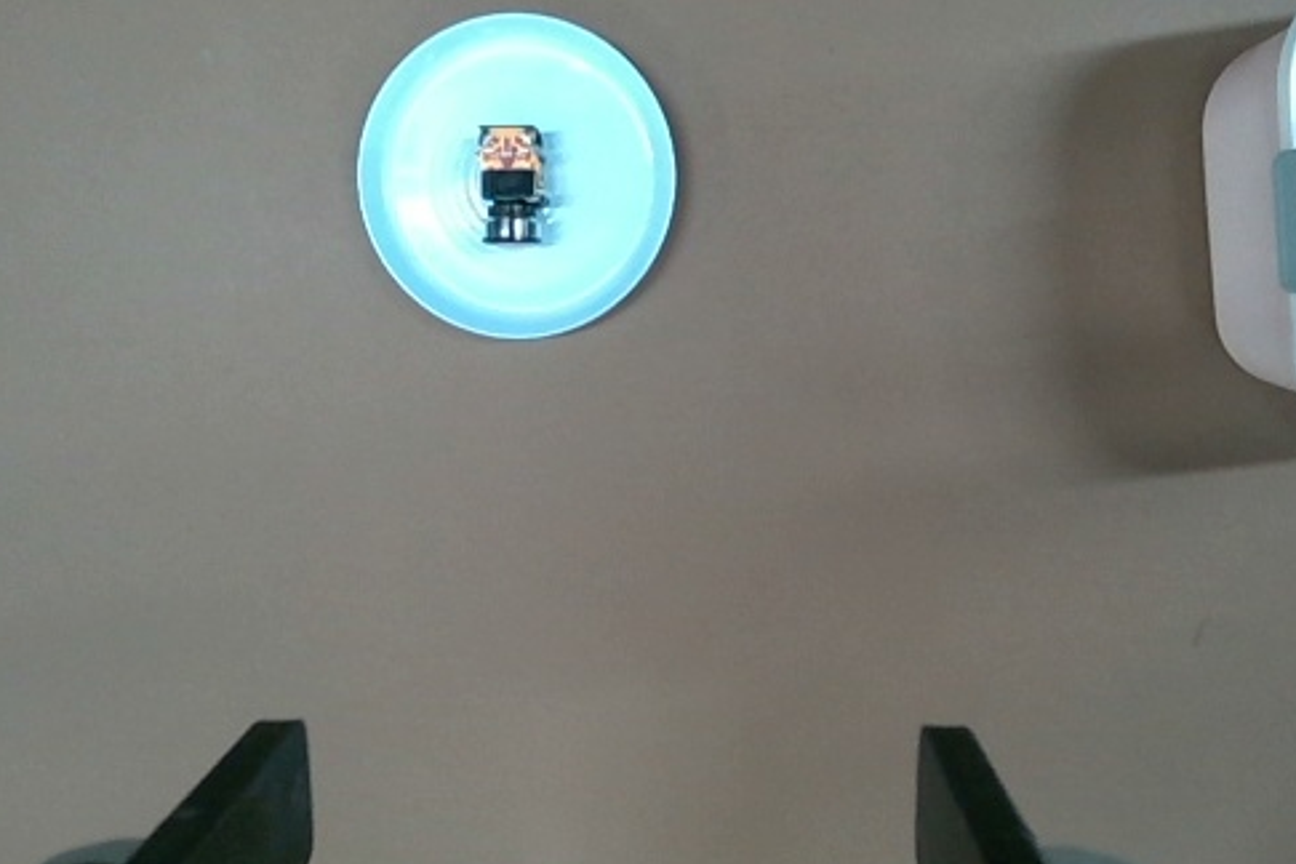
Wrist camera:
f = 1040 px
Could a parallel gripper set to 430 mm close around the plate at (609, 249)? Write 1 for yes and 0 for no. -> 1
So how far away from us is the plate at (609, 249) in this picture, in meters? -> 0.609 m
